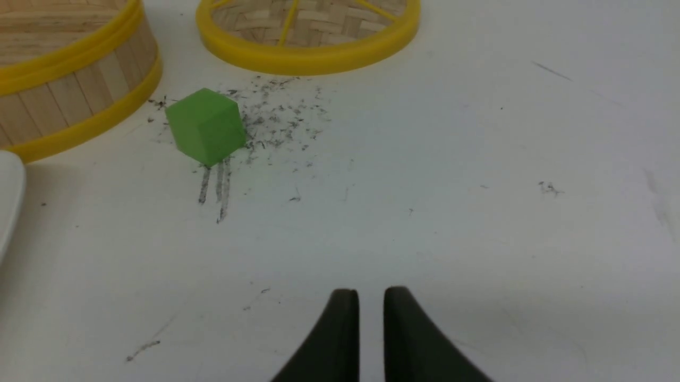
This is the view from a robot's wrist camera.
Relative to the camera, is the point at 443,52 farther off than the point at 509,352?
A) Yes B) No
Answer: A) Yes
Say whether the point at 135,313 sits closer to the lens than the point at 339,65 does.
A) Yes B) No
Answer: A) Yes
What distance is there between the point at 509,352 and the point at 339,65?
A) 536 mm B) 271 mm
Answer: B) 271 mm
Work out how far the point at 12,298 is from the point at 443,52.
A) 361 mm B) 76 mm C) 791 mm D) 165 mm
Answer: A) 361 mm
